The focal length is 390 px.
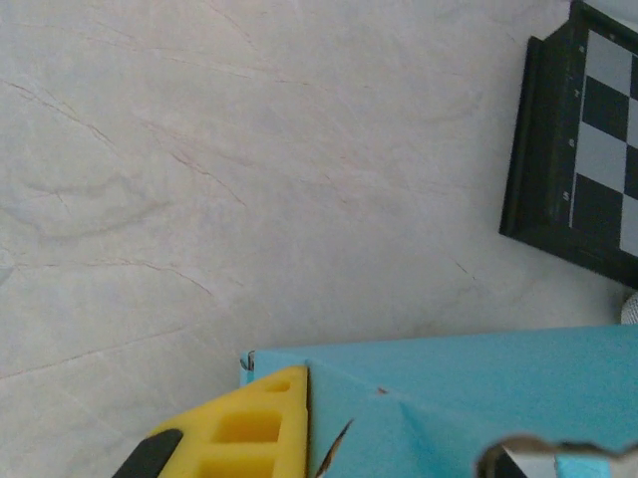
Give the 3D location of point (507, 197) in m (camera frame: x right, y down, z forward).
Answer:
(0.139, -0.031, 0.279)

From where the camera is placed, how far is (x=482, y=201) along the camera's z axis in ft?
0.91

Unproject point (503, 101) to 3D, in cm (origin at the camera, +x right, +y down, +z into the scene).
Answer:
(14.8, -10.8, 30.2)

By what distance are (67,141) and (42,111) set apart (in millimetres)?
22

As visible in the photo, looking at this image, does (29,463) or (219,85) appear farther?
(219,85)

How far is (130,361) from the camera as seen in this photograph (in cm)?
19.6

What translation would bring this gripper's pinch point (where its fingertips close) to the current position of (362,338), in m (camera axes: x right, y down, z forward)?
(0.028, 0.023, 0.138)

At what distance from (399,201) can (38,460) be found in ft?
0.77

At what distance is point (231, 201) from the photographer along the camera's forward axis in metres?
0.23

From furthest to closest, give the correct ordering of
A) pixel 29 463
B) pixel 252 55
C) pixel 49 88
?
pixel 252 55 > pixel 49 88 > pixel 29 463

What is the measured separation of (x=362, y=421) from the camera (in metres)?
0.07

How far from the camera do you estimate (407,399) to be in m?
0.07

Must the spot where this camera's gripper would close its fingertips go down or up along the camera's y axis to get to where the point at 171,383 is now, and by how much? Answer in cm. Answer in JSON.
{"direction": "down", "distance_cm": 3.8}

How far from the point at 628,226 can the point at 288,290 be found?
0.23m

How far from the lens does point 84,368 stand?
19.0 cm

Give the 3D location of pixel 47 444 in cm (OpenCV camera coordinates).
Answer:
(-12.3, 9.5, 17.9)

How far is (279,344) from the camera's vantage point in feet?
0.71

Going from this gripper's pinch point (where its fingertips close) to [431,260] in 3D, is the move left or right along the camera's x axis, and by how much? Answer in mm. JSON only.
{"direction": "right", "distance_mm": 76}

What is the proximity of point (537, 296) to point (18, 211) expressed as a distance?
0.32m

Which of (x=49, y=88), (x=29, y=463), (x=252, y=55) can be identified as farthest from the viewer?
(x=252, y=55)

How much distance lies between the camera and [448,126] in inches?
11.07

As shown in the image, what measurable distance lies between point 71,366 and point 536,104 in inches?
13.48

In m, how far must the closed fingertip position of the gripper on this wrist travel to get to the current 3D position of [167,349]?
0.13

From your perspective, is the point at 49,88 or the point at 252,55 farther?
the point at 252,55

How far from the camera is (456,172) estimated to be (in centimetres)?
27.5

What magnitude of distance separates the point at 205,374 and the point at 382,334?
0.339ft

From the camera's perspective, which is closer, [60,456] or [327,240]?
[60,456]
